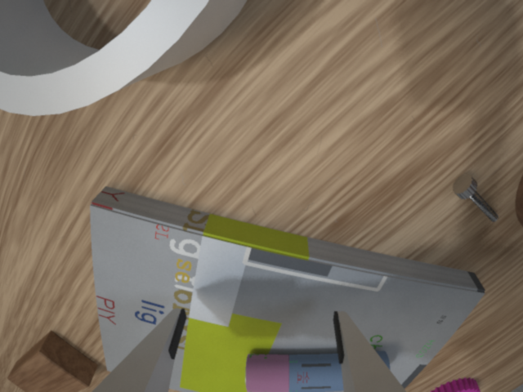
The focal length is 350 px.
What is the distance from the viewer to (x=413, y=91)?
106 mm

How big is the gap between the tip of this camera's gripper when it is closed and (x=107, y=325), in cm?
8.3

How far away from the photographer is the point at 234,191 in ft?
0.421

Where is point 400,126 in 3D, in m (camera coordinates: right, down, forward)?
(0.048, -0.025, 0.113)

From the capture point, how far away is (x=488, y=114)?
0.352 ft

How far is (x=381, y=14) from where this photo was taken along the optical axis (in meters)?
0.095

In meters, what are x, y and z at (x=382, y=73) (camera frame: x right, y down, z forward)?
(0.040, -0.041, 0.105)

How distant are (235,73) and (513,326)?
0.210 meters

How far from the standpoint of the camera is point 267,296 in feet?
0.440

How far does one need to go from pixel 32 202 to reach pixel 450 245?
7.50 inches

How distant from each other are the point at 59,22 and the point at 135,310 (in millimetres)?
123

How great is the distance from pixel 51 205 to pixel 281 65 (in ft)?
0.381

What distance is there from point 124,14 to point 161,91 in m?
0.031

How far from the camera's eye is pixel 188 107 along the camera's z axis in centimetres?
11.4

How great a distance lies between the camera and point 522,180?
11.7cm

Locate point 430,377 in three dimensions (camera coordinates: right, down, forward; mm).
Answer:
(108, 119, 185)

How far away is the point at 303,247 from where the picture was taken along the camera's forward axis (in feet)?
0.424

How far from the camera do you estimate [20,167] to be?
12.9cm

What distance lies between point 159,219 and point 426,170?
101mm
